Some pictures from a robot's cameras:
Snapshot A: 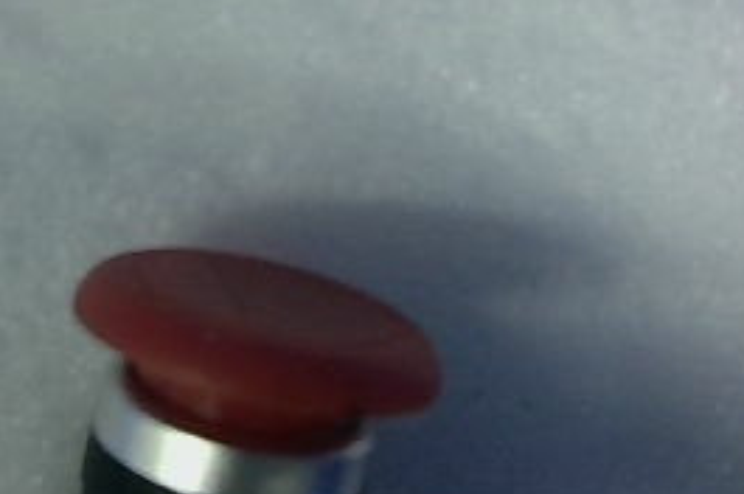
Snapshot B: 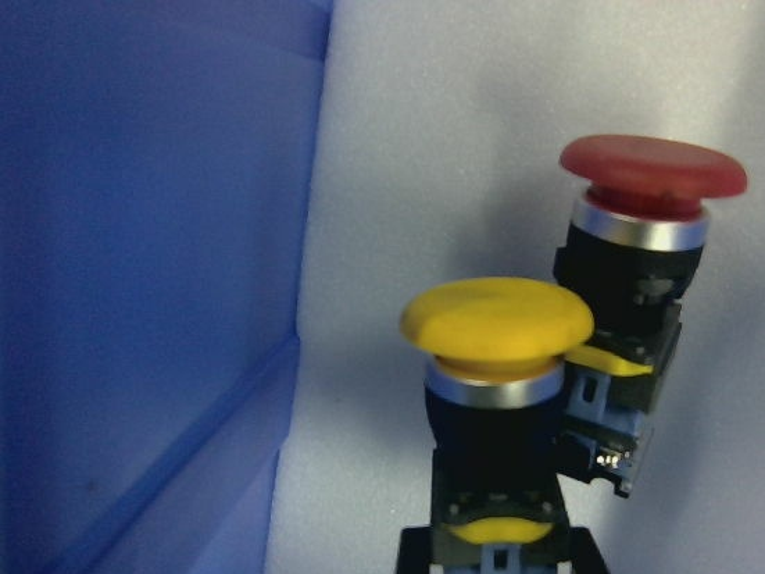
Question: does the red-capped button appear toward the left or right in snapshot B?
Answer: right

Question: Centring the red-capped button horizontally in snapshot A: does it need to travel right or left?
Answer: right

